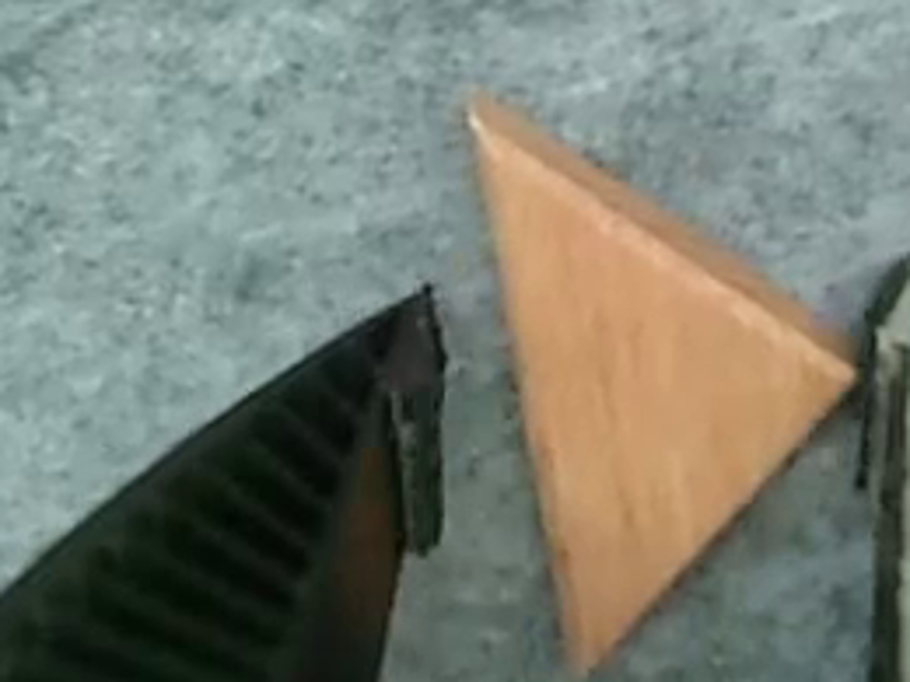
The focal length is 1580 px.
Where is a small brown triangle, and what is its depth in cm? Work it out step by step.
Location: (652, 410)
Opposite edges: (518, 385), (829, 331)
Apparent size = √((829 − 518)² + (385 − 331)²) = 316 px
Actual size ≈ 2.3 cm
Depth = focal length × actual size / apparent size = 1580 × 2.3 / 316 = 11.5 cm
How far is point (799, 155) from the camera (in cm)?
11.8
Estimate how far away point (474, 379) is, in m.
0.12
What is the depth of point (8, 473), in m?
0.13
